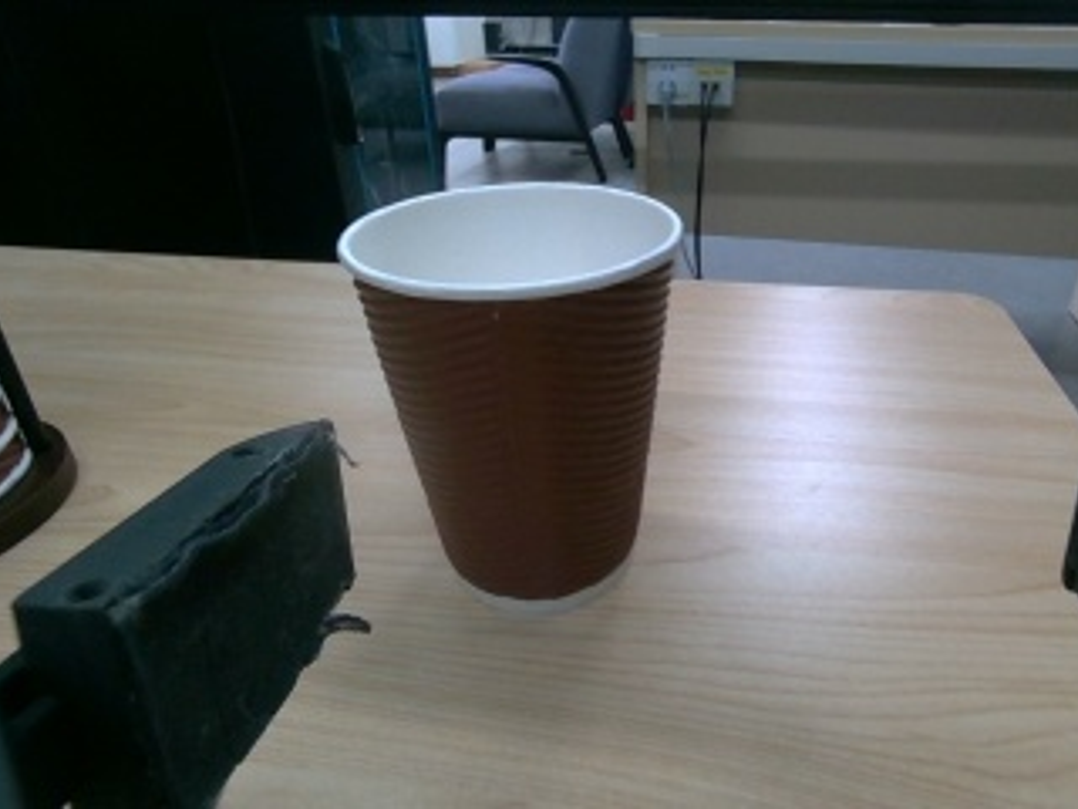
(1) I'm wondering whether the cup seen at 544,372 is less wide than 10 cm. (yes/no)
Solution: yes
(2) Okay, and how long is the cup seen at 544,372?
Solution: about 12.3 cm
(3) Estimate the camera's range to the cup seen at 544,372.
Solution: about 16.7 cm
